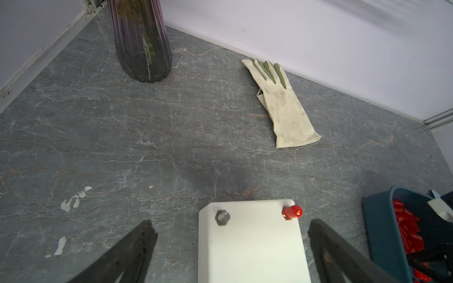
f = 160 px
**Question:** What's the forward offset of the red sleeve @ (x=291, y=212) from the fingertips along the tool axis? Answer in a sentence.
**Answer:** Counting only the direction the gripper points, the red sleeve @ (x=291, y=212) is ahead of the jaw tips by 6.2 centimetres.

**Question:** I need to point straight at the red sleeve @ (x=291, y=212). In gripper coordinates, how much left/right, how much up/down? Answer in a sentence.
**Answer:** In gripper coordinates, pointing the fingers straight at the red sleeve @ (x=291, y=212) calls for a shift of 7.1 centimetres right and 6.0 centimetres down.

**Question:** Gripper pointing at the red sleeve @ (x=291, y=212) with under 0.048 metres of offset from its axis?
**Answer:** no

